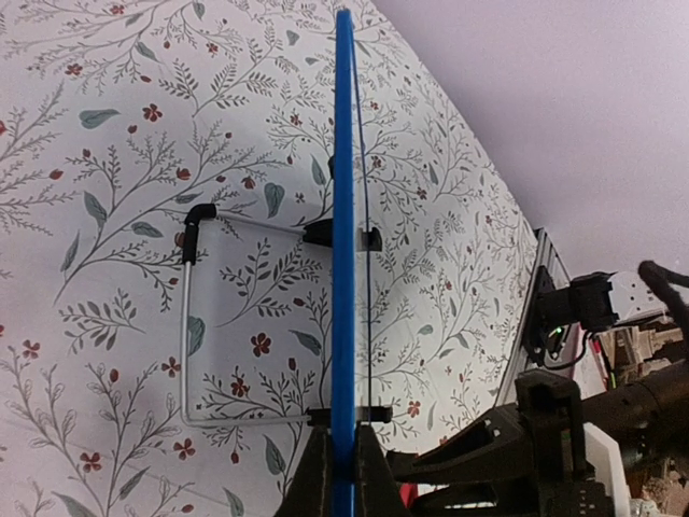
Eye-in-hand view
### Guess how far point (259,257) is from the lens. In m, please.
Approx. 0.278 meters.

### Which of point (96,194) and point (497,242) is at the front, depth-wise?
Point (96,194).

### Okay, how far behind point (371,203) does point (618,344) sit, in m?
Approx. 0.633 meters.

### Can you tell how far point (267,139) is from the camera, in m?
Approx. 0.316 meters.

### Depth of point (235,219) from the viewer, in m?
Approx. 0.274 meters.

